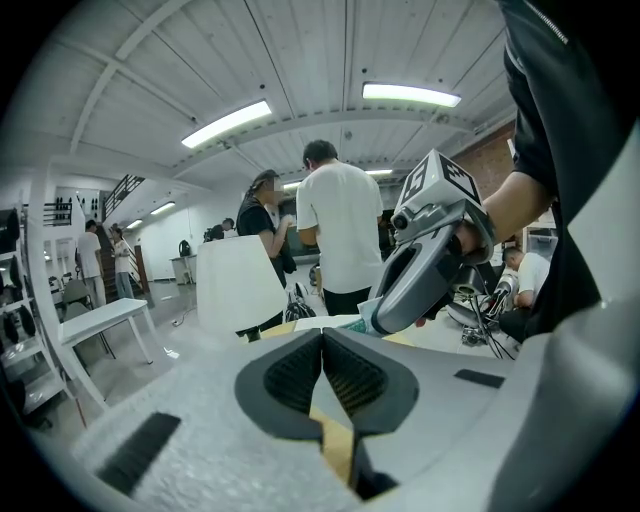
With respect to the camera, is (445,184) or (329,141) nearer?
(445,184)

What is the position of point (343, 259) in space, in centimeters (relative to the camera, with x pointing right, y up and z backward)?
(11.7, -2.8, -76.1)

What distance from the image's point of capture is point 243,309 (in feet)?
0.797

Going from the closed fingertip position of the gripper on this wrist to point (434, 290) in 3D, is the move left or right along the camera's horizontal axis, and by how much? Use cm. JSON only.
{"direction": "right", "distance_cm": 7.6}

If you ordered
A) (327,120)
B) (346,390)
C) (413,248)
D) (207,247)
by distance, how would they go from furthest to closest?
(327,120), (207,247), (413,248), (346,390)

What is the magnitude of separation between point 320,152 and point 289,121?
195.5 centimetres

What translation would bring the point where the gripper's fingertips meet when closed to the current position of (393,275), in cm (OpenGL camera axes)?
(6.9, 3.1, -4.0)

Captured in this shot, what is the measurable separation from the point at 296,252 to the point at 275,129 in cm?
443.0

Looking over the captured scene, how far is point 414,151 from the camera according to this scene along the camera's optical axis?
3.090 metres

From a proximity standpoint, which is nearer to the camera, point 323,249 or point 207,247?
point 207,247

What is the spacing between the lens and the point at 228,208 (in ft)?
11.398

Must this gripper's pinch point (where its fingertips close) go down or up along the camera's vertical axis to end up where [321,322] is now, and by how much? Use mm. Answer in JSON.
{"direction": "down", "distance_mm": 217}

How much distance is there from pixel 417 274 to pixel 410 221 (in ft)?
0.258

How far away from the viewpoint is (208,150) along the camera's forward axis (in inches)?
81.26

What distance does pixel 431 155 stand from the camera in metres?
0.122

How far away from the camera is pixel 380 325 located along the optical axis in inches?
3.94

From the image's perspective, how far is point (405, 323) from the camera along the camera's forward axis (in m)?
0.098

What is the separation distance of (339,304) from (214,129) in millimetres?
2296

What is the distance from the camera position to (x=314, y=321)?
57.9 cm

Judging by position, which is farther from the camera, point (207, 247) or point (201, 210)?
point (201, 210)

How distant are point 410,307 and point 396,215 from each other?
110mm

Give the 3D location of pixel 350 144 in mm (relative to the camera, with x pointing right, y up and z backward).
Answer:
(656, 2411, -2855)

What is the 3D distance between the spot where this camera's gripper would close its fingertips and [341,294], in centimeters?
69.9

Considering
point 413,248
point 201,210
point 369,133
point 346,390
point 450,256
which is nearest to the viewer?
point 346,390

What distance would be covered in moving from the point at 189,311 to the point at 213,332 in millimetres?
3263

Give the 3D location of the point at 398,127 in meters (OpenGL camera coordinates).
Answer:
(1.497, 2.439, -2.198)

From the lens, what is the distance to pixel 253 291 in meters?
0.265
